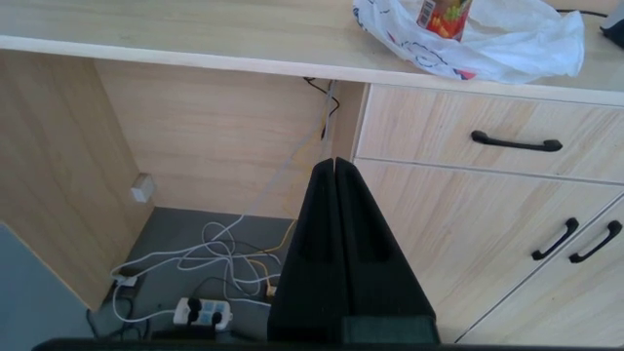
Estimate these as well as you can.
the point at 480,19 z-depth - 0.531m
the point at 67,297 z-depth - 1.092m
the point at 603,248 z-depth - 0.645m
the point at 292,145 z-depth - 1.093m
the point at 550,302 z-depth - 0.810m
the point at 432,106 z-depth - 0.444m
